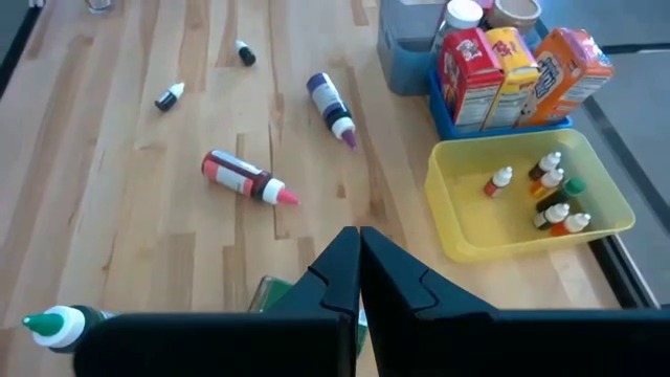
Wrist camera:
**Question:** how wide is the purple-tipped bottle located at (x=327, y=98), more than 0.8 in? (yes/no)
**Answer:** Yes.

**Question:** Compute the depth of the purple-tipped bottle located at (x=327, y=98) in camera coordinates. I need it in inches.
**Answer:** 17.4 in.

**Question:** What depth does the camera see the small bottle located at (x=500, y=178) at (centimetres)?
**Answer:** 38.6 cm.

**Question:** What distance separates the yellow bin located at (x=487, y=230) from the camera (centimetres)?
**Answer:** 39.3 cm.

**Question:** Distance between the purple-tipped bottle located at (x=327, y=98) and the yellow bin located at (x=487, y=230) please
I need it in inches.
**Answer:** 10.0 in.

